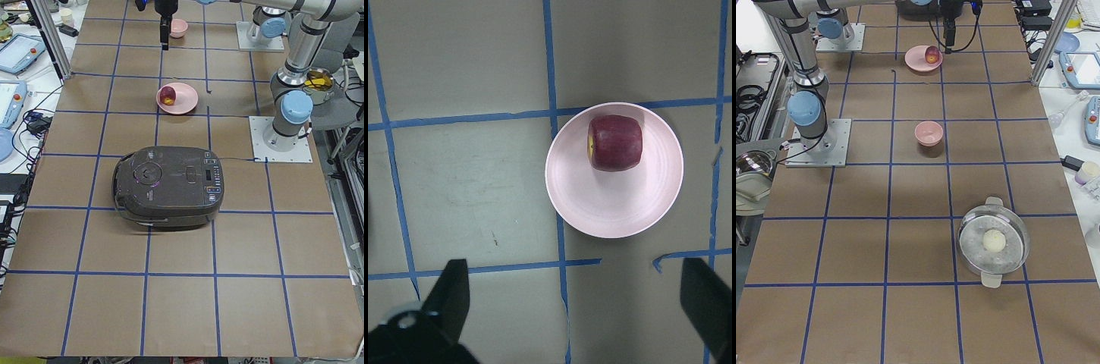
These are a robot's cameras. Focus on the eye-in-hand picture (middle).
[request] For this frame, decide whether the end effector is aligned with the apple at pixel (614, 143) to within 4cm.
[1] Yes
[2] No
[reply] 2
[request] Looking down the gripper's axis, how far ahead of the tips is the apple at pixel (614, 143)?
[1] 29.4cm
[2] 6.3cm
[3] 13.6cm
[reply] 1
